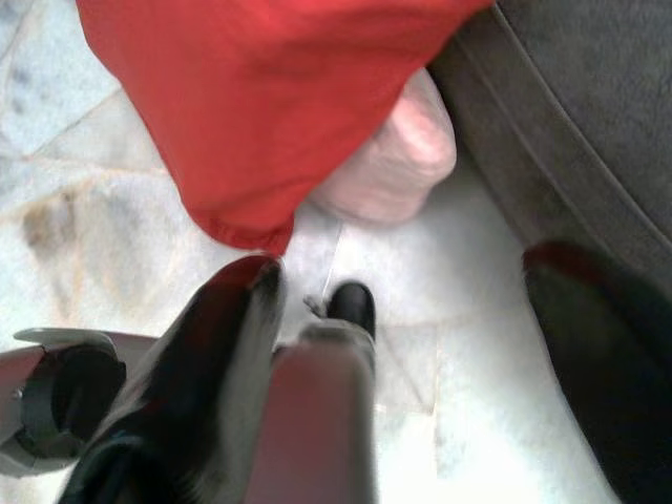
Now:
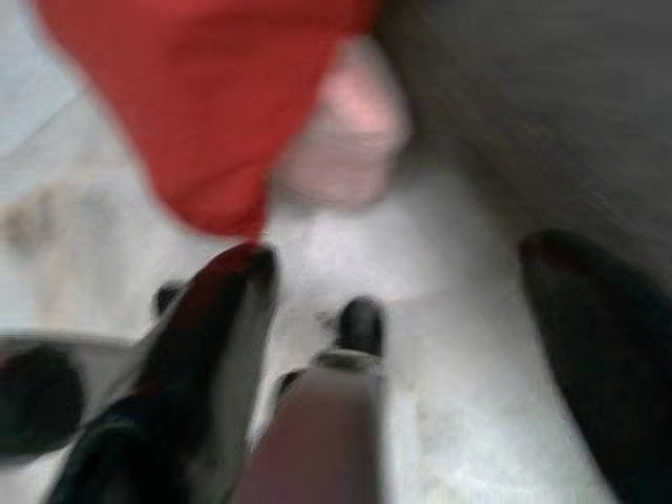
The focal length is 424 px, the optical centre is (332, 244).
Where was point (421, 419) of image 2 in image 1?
[439, 443]
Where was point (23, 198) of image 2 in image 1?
[46, 197]
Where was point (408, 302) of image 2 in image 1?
[433, 325]
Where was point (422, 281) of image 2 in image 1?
[448, 304]
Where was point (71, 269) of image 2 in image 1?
[90, 271]
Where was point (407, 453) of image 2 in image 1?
[423, 477]
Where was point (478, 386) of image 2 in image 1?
[499, 413]
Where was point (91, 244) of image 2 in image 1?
[113, 246]
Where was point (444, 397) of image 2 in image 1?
[464, 422]
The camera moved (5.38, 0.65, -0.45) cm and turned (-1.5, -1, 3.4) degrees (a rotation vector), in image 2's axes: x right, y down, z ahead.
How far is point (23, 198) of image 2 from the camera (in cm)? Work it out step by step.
Same point in image 1: (46, 197)
Lens distortion: small
With the camera's turn undone = (46, 197) rotated by (1.5, 1, -3.4) degrees = (53, 203)
Parallax in x = 53 - 23 = 30 px
Pixels from centre = 53 - 332 = -279 px
Depth = (focal length * move right - pixels from centre * move ahead) / parallax = (424 * 5.38 - (-279) * (-0.45)) / 30 = (2281.12 - 125.55) / 30 = 2155.57 / 30 = 71.9 cm
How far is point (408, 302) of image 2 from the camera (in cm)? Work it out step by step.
Same point in image 1: (433, 325)
Lens distortion: small
With the camera's turn undone = (433, 325) rotated by (1.5, 1, -3.4) degrees = (445, 308)
Parallax in x = 445 - 408 = 37 px
Pixels from centre = 445 - 332 = 113 px
Depth = (focal length * move right - pixels from centre * move ahead) / parallax = (424 * 5.38 - 113 * (-0.45)) / 37 = (2281.12 - (-50.85)) / 37 = 2331.97 / 37 = 63.0 cm
